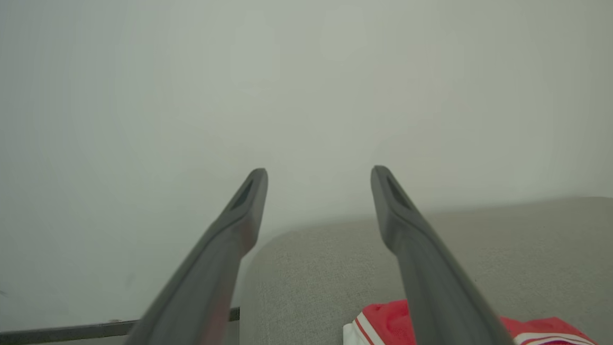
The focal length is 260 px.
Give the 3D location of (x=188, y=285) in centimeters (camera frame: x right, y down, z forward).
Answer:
(-2.8, 2.7, 6.2)

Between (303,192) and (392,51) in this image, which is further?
(303,192)

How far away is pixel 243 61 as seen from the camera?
1.241 feet

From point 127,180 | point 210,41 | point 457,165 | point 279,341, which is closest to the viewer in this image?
point 279,341

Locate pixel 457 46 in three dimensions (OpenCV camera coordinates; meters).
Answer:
(0.253, -0.210, 0.422)

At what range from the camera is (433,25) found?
0.40 m

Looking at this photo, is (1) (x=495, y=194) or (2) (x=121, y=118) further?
(1) (x=495, y=194)

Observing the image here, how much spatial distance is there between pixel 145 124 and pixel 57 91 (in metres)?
0.12

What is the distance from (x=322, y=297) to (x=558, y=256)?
1.272 feet

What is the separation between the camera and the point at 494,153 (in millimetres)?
574

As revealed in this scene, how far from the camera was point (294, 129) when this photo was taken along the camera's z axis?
0.45 m

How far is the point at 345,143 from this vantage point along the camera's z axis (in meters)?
0.49

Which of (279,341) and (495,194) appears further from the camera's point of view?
(495,194)

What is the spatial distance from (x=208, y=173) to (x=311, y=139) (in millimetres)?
197

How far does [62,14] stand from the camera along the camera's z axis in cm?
30.8

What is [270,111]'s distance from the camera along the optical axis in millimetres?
428

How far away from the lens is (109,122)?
391mm

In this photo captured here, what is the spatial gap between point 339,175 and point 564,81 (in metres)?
0.49

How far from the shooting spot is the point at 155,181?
1.507 ft

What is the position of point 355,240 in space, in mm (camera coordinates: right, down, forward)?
(77, 105, 407)

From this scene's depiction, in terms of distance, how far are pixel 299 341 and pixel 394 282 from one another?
141 mm

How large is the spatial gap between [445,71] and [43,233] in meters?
0.80

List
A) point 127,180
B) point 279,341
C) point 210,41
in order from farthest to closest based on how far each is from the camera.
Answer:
point 127,180, point 210,41, point 279,341
